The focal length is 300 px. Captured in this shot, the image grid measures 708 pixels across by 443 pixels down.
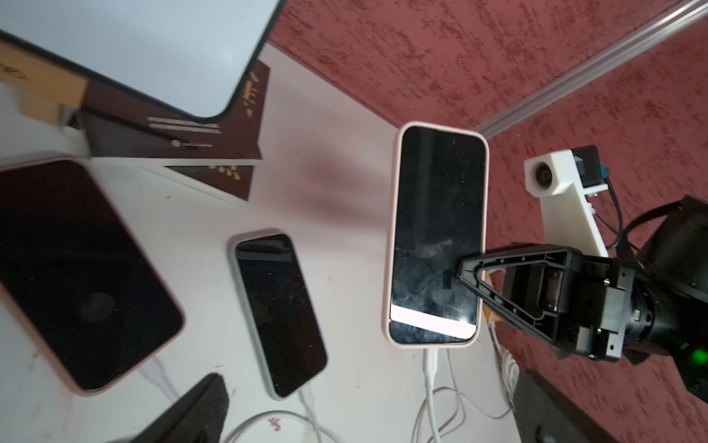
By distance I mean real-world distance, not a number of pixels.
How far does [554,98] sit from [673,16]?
0.763 ft

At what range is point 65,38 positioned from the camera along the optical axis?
0.208 metres

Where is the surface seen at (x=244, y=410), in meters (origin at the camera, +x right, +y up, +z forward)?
(-0.094, -0.154, 0.270)

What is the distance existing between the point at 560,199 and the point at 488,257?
0.080 metres

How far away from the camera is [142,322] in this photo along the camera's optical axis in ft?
0.762

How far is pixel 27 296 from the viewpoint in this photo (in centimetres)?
19.7

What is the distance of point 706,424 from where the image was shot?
19.04 inches

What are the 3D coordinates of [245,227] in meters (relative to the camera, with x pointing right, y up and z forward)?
(-0.115, -0.006, 0.331)

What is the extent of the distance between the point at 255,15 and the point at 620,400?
0.836 m

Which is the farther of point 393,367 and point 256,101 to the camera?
point 393,367

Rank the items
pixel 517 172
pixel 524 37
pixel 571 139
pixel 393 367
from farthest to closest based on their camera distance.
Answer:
pixel 517 172 → pixel 571 139 → pixel 524 37 → pixel 393 367

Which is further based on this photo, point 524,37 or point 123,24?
point 524,37

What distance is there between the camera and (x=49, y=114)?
0.770 ft

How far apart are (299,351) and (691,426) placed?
2.312 ft

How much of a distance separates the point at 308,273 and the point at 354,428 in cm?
17.0

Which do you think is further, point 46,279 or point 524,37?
point 524,37

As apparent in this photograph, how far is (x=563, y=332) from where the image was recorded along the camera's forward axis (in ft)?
0.660

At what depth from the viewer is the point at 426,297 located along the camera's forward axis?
0.700 feet

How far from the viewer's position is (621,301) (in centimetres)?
18.7

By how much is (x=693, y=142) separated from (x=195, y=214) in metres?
0.853

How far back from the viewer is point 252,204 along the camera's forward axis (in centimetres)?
34.8

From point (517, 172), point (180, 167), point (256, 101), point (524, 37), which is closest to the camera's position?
point (180, 167)

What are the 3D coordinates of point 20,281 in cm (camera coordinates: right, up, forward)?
(-20.4, -3.4, 19.7)
